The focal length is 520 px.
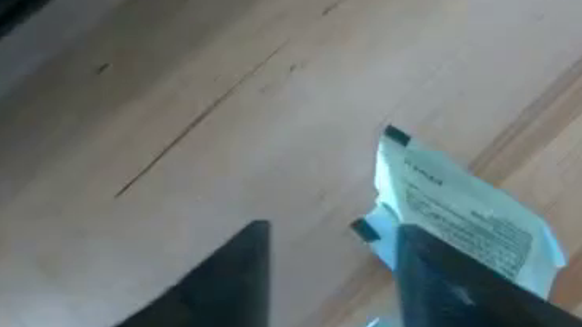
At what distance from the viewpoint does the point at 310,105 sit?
0.12 m

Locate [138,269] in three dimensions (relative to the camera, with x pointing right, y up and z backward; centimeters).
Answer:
(-3.3, -2.3, -11.3)

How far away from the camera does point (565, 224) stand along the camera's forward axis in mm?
136

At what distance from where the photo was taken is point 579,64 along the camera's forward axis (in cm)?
13.0

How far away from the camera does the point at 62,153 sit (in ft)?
0.35

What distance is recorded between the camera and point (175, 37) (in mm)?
108

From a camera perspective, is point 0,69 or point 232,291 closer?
point 232,291

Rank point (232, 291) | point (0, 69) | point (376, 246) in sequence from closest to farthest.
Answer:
1. point (232, 291)
2. point (0, 69)
3. point (376, 246)

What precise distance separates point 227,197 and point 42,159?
39mm

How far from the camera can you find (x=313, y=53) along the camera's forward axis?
0.376 feet

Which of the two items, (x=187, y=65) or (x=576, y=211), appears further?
(x=576, y=211)

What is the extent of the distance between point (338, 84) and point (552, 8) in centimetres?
5.9

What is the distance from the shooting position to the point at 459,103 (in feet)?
0.41

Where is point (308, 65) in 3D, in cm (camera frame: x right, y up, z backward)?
(0.4, 2.2, -11.5)

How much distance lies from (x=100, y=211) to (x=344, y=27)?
6.7cm

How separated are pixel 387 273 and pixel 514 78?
58mm

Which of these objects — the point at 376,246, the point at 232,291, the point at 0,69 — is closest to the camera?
the point at 232,291

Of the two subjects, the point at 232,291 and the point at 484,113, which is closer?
the point at 232,291

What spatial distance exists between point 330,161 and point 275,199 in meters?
0.02

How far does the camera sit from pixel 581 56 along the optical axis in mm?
130

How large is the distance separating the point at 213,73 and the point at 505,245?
84mm

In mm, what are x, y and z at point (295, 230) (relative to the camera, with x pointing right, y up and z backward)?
(1, -16, -120)

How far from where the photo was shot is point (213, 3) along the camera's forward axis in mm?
109
